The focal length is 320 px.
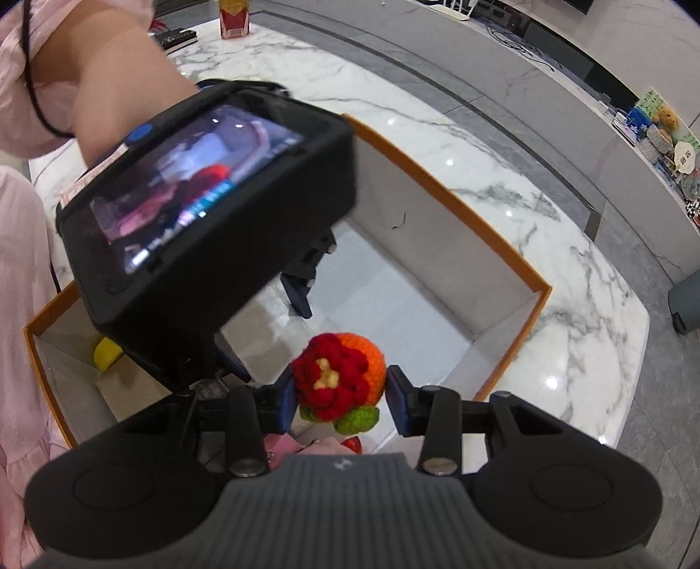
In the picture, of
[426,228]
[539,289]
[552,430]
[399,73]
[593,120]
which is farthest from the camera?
[399,73]

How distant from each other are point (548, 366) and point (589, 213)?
120.3 centimetres

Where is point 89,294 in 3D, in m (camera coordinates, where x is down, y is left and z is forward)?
(0.002, 0.067, 0.065)

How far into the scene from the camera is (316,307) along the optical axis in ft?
0.941

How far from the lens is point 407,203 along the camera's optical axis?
9.99 inches

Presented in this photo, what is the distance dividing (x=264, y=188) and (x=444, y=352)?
245mm

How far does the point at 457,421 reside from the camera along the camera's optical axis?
7.2 cm

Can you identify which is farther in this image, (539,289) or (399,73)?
(399,73)

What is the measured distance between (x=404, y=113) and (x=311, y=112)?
0.423 m

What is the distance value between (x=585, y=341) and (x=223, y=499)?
0.424 metres

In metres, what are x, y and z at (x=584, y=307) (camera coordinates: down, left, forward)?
(0.026, -0.314, 0.344)

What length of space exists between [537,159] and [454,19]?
83.3 centimetres

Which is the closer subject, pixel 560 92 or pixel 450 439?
pixel 450 439

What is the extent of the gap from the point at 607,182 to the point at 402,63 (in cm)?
118.5

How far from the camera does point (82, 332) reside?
0.181 meters

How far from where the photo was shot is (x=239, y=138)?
9.2cm

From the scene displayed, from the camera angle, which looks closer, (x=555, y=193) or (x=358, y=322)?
(x=358, y=322)

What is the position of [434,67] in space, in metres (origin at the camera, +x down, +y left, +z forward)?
(-1.185, -0.474, 1.404)

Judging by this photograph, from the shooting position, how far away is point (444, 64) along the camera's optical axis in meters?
1.368

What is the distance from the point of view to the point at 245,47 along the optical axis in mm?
503

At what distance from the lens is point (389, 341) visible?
28.2 cm

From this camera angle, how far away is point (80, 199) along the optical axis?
8.1 centimetres

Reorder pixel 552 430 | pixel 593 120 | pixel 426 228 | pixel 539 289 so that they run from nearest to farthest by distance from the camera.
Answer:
pixel 552 430
pixel 539 289
pixel 426 228
pixel 593 120
